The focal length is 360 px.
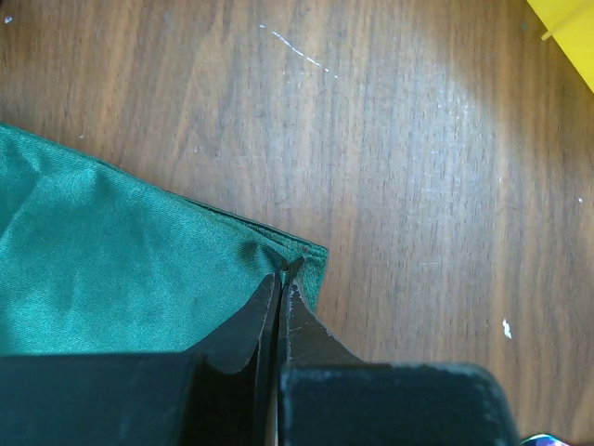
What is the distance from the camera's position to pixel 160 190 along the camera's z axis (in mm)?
170

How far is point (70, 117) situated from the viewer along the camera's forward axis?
17.7cm

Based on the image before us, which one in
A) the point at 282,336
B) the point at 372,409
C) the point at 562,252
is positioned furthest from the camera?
the point at 562,252

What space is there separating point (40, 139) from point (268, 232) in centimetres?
11.8

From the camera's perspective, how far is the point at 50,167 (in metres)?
0.168

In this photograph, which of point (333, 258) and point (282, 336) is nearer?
point (282, 336)

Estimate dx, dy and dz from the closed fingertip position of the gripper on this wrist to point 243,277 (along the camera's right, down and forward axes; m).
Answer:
(-0.019, -0.001, 0.019)

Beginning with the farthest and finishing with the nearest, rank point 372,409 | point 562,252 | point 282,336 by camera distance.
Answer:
point 562,252, point 282,336, point 372,409

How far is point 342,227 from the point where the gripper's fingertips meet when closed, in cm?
4.2

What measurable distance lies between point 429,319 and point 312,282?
0.057 m

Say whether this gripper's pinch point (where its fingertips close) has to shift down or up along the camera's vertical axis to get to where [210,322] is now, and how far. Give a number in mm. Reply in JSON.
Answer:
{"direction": "down", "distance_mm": 21}

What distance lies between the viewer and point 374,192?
0.169m

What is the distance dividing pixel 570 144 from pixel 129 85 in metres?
0.209

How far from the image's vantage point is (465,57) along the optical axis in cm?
16.5

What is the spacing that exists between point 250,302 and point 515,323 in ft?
0.421

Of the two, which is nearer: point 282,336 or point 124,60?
point 282,336

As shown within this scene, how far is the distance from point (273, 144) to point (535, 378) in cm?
16.3

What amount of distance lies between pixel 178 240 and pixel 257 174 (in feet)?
0.156

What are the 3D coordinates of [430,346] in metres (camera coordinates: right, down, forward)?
(0.059, 0.056, 0.168)

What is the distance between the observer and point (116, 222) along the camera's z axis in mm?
168

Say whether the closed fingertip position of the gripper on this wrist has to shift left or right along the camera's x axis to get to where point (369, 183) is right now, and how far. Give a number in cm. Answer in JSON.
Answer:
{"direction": "right", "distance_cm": 3.9}

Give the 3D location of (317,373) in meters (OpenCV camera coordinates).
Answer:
(0.001, 0.013, 0.033)

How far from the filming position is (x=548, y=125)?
163 mm

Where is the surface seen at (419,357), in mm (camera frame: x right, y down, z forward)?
(54, 61, 169)

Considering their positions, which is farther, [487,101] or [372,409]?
[487,101]

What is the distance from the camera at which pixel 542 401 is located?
166mm

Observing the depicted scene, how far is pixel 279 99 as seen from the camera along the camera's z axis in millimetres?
170
